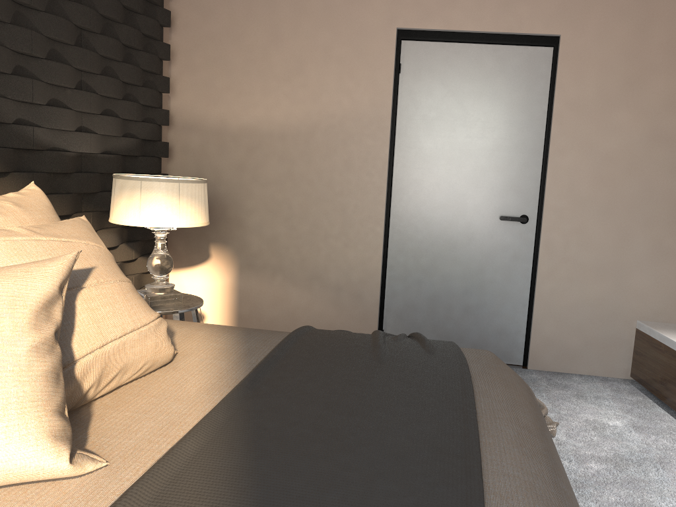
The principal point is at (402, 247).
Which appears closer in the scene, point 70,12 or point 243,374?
point 243,374

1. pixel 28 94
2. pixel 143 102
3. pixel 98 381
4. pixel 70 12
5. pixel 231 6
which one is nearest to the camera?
pixel 98 381

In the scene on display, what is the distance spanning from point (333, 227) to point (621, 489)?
2.26 meters

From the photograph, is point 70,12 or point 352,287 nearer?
point 70,12

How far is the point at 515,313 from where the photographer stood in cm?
379

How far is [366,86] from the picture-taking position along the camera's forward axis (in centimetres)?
366

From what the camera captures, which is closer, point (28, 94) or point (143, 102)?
point (28, 94)

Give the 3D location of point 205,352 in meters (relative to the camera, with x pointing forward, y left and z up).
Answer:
(1.78, 0.60, -0.32)

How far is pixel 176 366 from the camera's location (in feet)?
5.38

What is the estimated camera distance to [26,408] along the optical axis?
1000 millimetres

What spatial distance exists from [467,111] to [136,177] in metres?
1.99

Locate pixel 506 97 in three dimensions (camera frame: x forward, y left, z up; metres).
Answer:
(3.63, -0.66, 0.94)

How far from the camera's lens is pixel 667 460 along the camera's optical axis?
263cm

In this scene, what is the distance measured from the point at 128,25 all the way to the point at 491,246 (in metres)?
2.48

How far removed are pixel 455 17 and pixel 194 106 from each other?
177 cm

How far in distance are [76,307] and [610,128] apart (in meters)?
3.11

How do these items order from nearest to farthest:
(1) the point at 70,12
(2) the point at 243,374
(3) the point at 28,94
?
(2) the point at 243,374, (3) the point at 28,94, (1) the point at 70,12

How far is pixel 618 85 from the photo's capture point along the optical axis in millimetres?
3499

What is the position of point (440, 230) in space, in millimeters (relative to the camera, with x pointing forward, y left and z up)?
(3773, -252, 110)

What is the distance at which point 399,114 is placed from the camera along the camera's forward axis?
3713mm

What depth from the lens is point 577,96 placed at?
3532 mm

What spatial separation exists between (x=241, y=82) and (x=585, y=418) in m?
2.88

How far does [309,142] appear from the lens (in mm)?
3743
